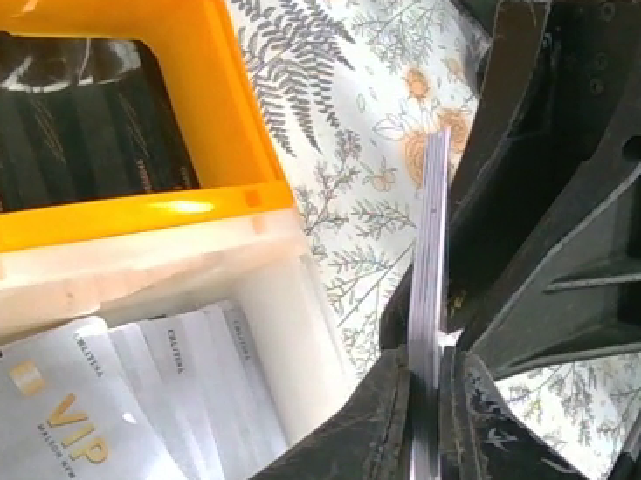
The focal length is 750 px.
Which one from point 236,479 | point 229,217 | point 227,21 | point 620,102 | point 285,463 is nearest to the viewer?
point 285,463

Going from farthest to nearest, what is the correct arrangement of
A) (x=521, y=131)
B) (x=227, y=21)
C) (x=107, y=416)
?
1. (x=227, y=21)
2. (x=107, y=416)
3. (x=521, y=131)

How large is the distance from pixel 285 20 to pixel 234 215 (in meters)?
0.195

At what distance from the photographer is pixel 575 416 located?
46.6 cm

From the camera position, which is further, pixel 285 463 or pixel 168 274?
pixel 168 274

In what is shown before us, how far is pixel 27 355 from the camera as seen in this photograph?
0.282 m

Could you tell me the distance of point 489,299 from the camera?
0.646ft

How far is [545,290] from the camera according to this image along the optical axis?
0.663 ft

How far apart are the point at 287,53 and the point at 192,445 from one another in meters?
0.218

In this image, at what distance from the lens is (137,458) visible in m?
0.289

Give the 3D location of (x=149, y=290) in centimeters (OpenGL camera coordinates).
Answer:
(-6.3, -2.0, -29.8)

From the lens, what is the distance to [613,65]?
216 mm

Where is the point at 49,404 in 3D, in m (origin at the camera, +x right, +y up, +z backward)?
(-0.094, -0.058, -0.280)

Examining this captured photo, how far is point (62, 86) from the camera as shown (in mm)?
324

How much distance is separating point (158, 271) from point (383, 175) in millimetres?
198

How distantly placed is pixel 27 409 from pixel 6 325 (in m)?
0.031

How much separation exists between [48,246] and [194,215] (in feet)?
0.159

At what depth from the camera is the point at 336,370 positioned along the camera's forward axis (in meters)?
0.320

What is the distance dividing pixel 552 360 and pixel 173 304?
17.2 cm

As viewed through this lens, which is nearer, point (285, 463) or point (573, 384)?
point (285, 463)

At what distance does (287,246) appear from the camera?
0.986 ft

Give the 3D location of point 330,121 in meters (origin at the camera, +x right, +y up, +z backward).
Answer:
(0.007, 0.065, -0.423)
